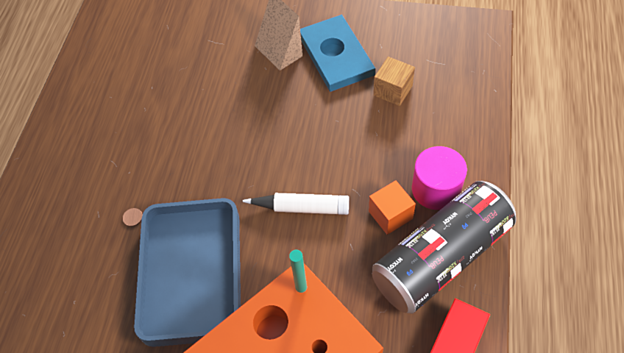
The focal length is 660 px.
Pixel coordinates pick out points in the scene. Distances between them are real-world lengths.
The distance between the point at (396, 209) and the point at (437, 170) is 5.3 centimeters.
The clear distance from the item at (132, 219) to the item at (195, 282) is 0.7 centimeters.
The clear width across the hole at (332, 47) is 2.7 centimeters.
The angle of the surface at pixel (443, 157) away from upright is 90 degrees.
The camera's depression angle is 59 degrees.
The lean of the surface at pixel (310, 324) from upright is 90 degrees.
